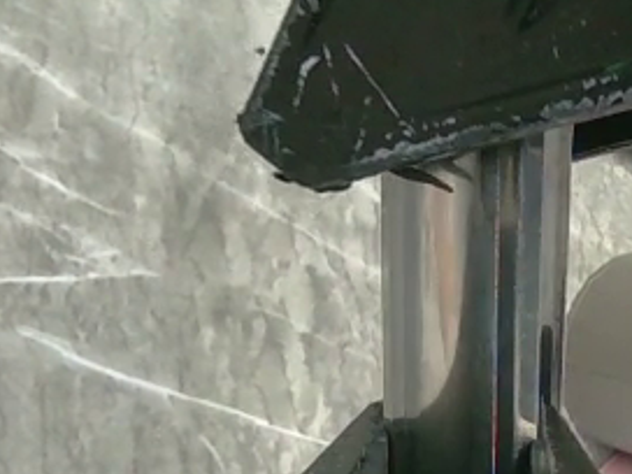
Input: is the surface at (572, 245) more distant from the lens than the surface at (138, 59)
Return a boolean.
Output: True
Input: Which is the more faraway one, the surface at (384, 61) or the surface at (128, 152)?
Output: The surface at (128, 152).
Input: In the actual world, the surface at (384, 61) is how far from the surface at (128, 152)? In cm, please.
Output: 25.0 cm.
